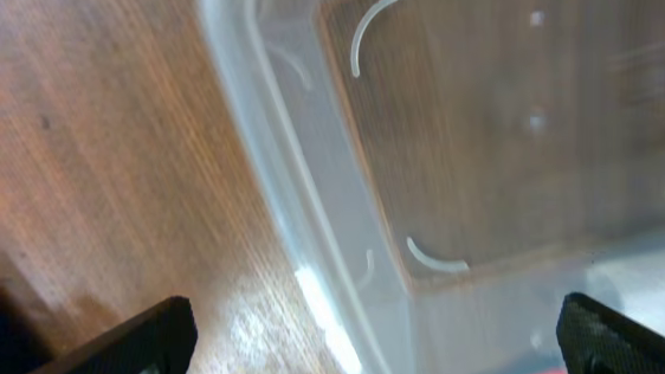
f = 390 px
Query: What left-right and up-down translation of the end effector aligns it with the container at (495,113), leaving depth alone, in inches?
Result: Correction is 2.2 inches right and 0.8 inches up.
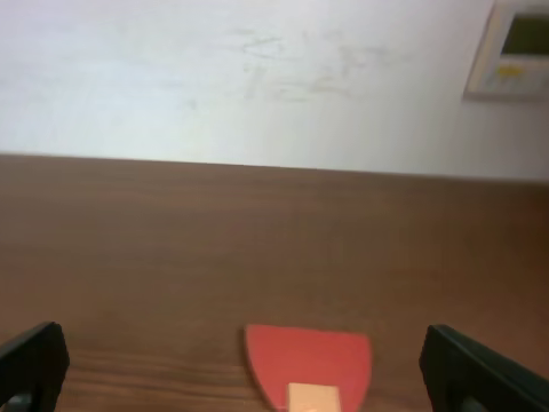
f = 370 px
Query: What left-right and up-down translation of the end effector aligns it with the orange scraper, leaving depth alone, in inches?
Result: Correction is 2.0 inches right and 6.0 inches down.
